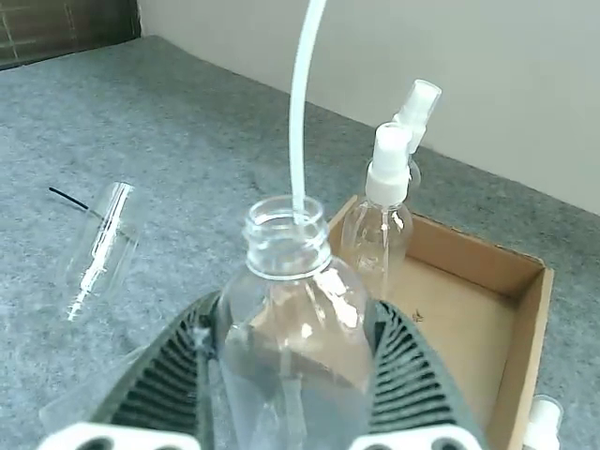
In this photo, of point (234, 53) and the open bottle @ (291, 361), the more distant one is point (234, 53).
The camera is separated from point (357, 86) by 50.7 cm.
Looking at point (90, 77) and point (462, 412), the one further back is point (90, 77).
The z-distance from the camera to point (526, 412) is 21.4 cm.
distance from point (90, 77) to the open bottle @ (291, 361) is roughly 59.0 cm
